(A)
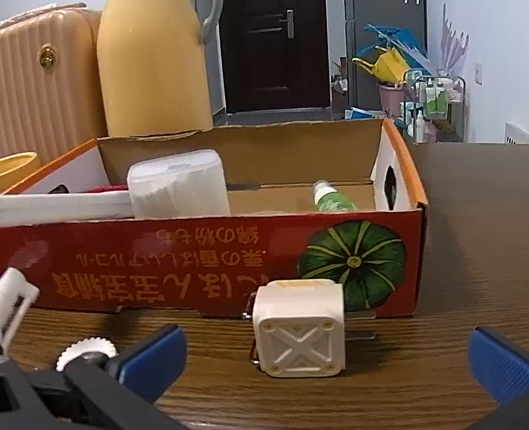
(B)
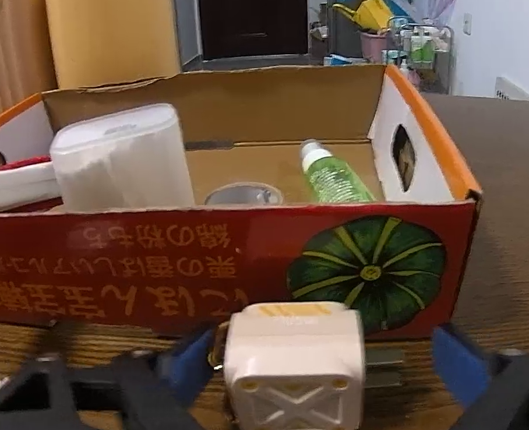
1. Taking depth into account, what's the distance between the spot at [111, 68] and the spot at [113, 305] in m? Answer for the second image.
roughly 0.300 m
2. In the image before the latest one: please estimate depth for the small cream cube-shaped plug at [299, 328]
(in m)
roughly 0.196 m
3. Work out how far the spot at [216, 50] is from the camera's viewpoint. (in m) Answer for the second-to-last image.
roughly 4.483 m
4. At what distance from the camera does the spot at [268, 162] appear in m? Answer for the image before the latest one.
roughly 0.450 m
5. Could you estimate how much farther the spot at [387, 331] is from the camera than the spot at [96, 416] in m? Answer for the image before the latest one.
roughly 0.161 m
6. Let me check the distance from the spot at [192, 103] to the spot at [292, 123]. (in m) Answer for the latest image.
roughly 0.088 m
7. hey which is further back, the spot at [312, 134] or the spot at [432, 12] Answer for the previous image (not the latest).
the spot at [432, 12]
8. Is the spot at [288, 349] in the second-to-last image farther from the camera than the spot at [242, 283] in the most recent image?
yes
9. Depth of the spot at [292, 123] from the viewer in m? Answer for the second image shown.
roughly 0.361 m
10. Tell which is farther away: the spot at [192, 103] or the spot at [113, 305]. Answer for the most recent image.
the spot at [192, 103]
